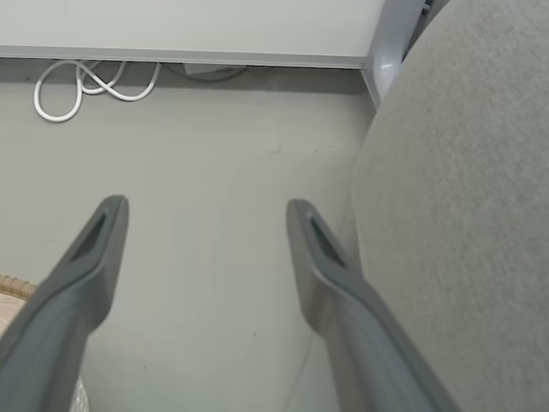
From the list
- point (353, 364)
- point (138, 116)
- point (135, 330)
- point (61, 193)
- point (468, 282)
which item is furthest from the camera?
point (138, 116)

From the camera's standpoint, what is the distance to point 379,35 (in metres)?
0.582

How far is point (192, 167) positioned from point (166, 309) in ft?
0.679

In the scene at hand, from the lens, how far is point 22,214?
459mm

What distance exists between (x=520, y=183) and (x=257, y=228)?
1.135 ft

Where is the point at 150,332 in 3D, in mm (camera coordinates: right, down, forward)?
(-127, 130, 401)

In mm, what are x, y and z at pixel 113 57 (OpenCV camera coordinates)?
(-244, -228, 571)

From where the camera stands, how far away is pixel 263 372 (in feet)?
1.303

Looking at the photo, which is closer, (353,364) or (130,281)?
(353,364)

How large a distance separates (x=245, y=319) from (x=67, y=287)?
0.369 meters

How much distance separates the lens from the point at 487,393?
0.174 meters

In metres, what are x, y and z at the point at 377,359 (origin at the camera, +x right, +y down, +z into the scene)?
(0.016, 0.025, 0.068)

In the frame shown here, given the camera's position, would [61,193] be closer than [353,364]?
No

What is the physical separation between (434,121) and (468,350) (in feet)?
0.411

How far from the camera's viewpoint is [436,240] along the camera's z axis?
0.227 meters

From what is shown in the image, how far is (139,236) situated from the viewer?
46.6cm

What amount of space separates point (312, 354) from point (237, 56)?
423 millimetres

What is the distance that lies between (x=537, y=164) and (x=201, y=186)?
0.407 m

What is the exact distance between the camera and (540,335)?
15.4cm

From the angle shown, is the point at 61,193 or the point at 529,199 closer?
the point at 529,199

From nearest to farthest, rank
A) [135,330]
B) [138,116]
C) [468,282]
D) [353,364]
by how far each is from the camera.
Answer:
[353,364]
[468,282]
[135,330]
[138,116]

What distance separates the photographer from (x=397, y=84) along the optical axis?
318 mm

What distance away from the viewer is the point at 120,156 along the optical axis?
1.767 feet
